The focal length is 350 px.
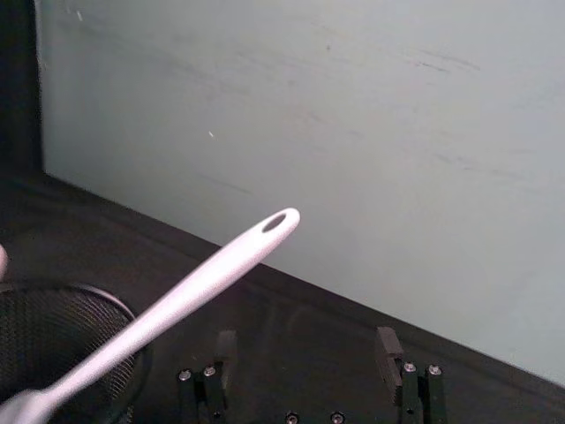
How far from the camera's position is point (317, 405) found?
27.0 cm

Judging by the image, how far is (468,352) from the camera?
1.176 ft

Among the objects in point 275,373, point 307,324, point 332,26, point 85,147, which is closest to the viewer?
point 275,373

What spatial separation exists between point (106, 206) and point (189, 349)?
0.20m

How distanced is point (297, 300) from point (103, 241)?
20.3 centimetres

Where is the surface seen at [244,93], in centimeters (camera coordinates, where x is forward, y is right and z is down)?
(65.2, -6.9, -22.4)

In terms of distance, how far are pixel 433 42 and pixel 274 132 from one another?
30.2 cm

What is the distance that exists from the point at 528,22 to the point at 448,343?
47.6 centimetres

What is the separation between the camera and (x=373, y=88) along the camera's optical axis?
1.939ft

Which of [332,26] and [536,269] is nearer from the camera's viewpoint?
[332,26]

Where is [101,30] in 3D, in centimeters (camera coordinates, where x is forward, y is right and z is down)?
(68.7, -35.9, -36.3)

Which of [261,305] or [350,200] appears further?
[350,200]

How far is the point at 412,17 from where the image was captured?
539mm

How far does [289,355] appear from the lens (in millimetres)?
300

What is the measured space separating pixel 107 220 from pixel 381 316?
312 mm

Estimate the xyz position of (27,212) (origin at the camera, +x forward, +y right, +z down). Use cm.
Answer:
(35.6, -26.3, 0.0)

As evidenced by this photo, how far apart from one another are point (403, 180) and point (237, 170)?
0.32m

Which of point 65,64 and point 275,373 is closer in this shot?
point 275,373

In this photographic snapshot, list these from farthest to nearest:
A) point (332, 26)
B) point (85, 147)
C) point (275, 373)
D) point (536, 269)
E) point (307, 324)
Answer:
point (85, 147)
point (536, 269)
point (332, 26)
point (307, 324)
point (275, 373)

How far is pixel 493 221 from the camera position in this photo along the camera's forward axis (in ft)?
2.03

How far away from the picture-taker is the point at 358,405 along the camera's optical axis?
279 mm

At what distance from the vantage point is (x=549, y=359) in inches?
26.86

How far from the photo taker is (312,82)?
0.61 meters
